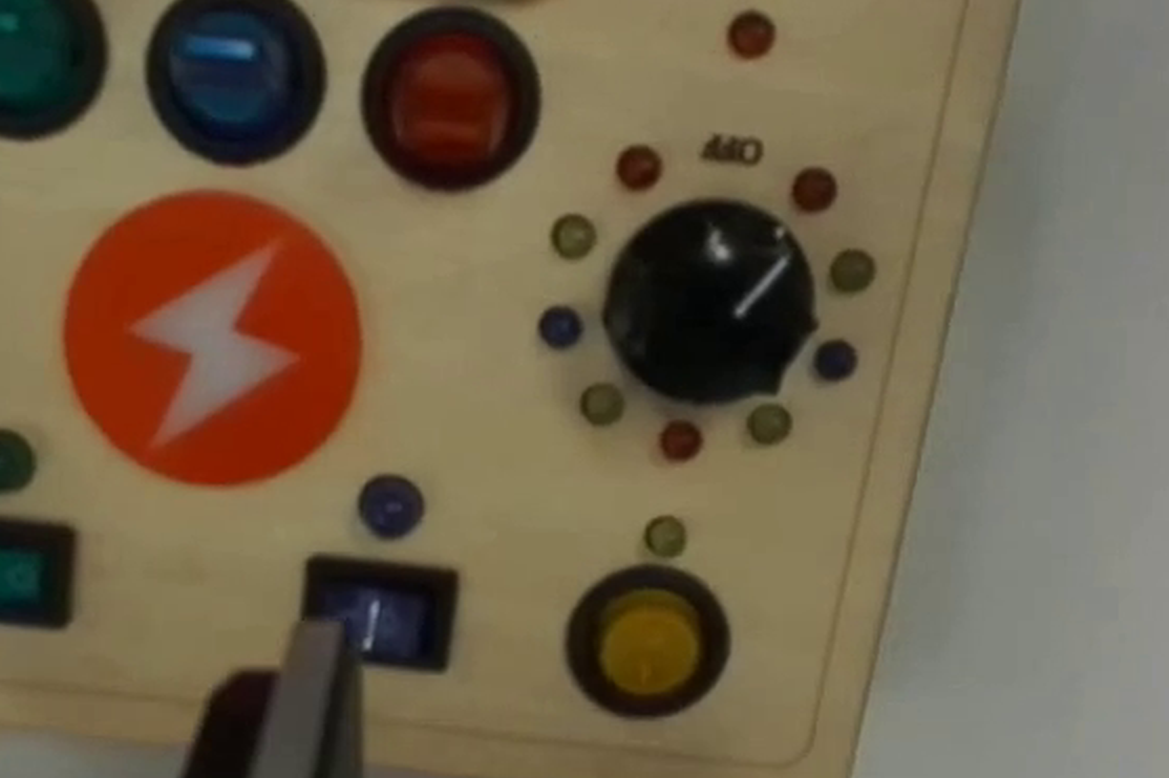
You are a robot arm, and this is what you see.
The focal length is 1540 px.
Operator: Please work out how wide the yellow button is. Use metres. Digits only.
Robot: 0.014
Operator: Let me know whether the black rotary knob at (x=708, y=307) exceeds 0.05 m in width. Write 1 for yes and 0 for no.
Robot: 0
